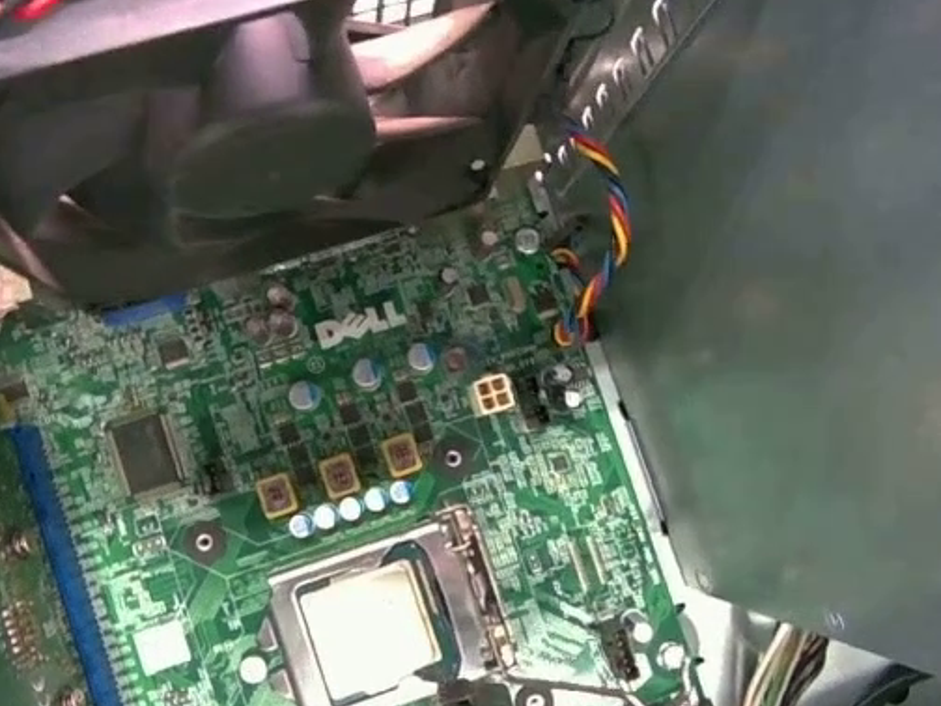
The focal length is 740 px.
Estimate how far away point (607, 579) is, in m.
0.221
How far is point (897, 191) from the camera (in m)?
0.107
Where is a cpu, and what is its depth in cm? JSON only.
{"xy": [370, 630], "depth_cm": 20.7}
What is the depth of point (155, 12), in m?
0.075
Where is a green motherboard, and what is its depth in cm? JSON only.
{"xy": [208, 507], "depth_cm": 21.1}
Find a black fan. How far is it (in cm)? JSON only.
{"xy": [264, 131], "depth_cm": 10.9}
